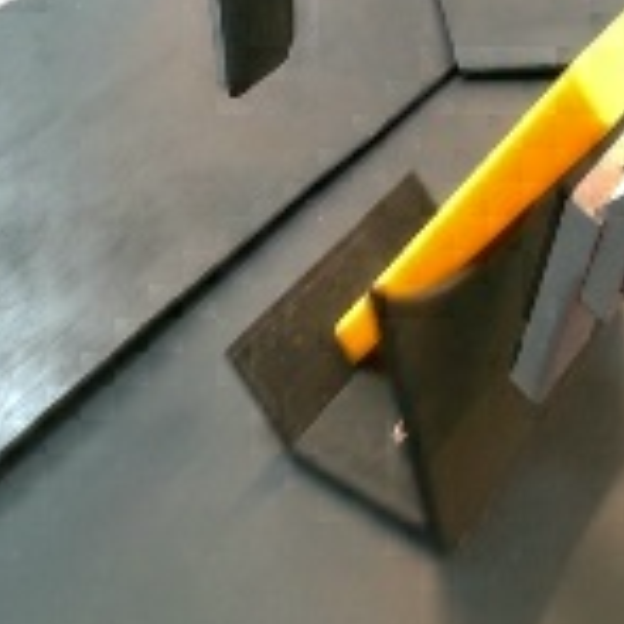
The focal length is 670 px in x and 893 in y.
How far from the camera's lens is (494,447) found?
0.220 metres

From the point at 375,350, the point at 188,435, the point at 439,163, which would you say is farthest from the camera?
the point at 439,163

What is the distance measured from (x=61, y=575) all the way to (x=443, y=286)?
183 millimetres

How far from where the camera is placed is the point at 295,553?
235 mm

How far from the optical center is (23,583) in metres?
0.279

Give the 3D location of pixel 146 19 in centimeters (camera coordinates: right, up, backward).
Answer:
(-11.3, 15.1, -46.1)

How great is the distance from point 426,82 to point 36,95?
0.901 ft

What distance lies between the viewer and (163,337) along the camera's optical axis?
38.8 cm

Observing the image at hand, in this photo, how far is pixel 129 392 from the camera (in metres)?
0.357

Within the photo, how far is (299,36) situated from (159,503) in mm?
301

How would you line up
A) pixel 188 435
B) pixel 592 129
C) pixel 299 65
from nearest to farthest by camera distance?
1. pixel 592 129
2. pixel 188 435
3. pixel 299 65

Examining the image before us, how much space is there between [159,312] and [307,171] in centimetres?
12.7

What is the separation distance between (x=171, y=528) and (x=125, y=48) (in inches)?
10.84

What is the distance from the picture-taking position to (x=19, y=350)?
36.0 cm

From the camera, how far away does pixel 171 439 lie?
0.313 m

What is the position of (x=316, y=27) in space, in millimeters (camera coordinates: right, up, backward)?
(4, 159, -497)

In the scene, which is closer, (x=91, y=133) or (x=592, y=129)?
(x=592, y=129)

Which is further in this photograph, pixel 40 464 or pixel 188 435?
pixel 40 464

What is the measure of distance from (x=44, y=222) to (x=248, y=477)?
0.195 m

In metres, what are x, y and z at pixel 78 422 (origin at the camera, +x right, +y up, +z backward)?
(-0.123, -0.044, -0.355)

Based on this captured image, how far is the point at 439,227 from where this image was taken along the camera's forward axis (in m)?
0.208

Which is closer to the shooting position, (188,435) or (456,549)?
(456,549)

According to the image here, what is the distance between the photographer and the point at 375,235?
0.307 metres
